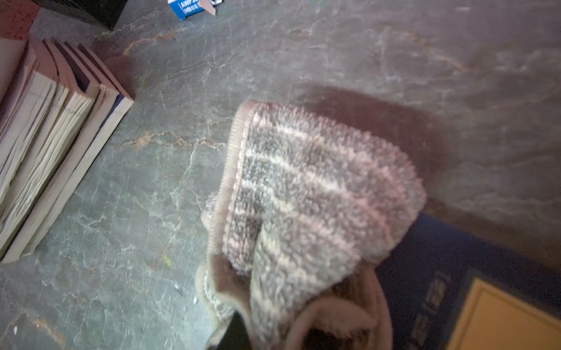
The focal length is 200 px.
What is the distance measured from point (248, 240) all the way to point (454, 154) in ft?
0.335

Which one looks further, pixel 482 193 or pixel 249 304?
pixel 482 193

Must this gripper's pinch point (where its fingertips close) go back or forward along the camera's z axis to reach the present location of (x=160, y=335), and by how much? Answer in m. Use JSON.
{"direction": "forward", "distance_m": 0.036}

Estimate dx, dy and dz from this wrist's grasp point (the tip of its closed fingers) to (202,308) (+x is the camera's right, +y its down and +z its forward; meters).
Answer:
(-0.048, 0.030, 0.029)

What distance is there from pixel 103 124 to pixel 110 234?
94mm

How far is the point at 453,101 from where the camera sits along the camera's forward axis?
9.8 cm

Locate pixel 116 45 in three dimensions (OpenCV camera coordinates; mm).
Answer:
(-182, -135, 223)

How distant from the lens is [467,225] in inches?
3.44

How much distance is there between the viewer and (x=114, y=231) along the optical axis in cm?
16.7

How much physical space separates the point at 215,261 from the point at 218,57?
0.490 feet

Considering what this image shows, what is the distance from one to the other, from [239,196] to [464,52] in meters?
0.130

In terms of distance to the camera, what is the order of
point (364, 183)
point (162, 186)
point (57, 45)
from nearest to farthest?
point (364, 183), point (162, 186), point (57, 45)

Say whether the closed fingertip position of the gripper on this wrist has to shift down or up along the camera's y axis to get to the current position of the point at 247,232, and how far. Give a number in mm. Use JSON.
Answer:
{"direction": "up", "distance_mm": 29}

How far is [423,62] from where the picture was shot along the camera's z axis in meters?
0.106

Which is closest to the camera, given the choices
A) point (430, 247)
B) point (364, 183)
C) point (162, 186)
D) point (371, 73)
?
point (364, 183)

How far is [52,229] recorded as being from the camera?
19.9 centimetres

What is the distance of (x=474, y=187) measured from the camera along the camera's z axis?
89mm

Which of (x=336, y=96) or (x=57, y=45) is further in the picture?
(x=57, y=45)

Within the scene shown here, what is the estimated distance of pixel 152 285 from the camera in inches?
5.58

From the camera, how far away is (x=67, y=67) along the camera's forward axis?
0.182 meters

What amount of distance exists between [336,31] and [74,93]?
198 mm

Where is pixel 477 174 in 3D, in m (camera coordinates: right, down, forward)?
(0.091, 0.001, 0.089)

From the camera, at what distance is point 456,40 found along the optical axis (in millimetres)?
102

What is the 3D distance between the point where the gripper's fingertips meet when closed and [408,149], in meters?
0.091

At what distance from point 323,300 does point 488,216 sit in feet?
0.280

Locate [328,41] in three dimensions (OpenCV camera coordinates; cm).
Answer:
(3.4, -8.0, 12.8)
